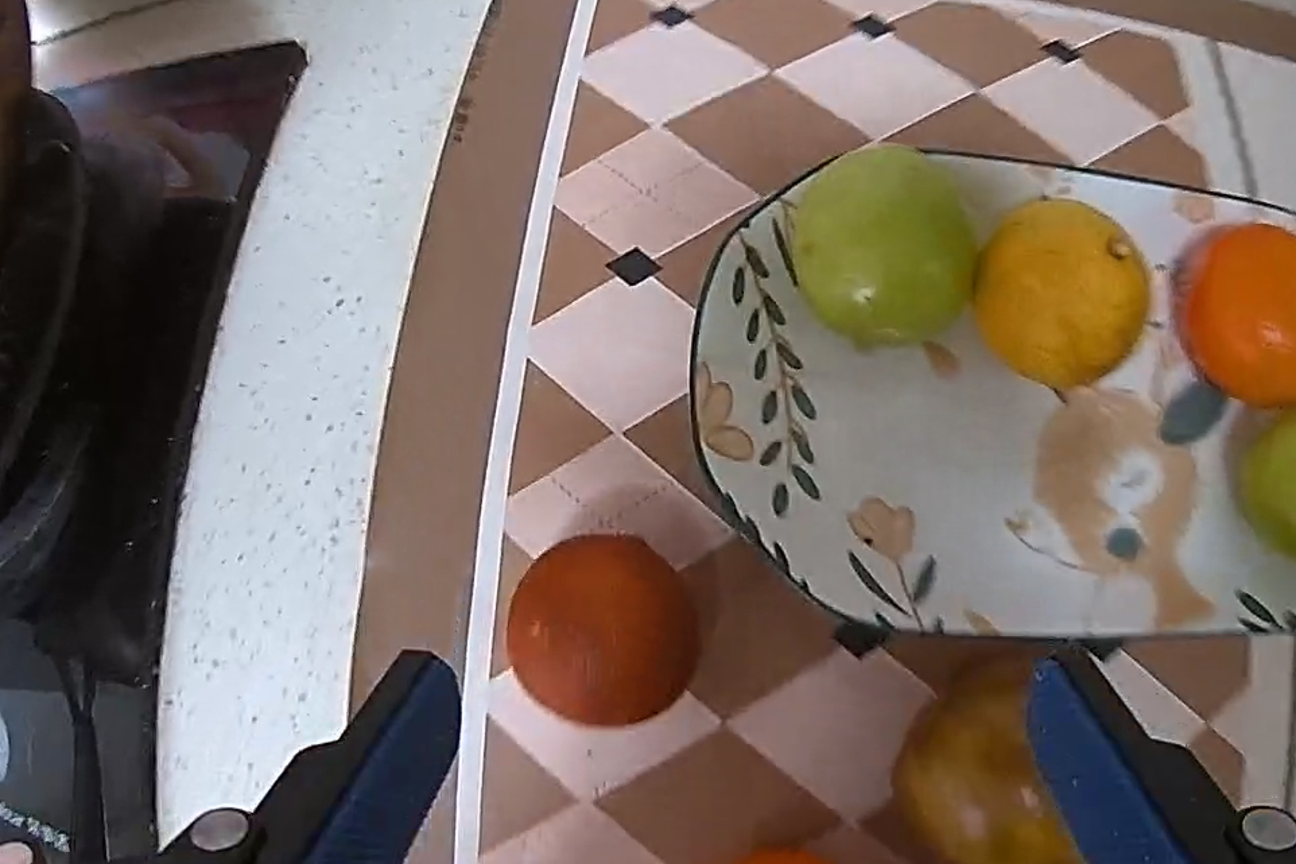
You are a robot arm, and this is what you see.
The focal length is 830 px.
The physical width of the green fruit near (885, 247) comes out to 53 mm.
A string stretched from the green fruit near (885, 247) to the yellow fruit near (1066, 290) would measure 54 mm.
Measured from the camera, the yellow fruit near (1066, 290) is 222 mm away.
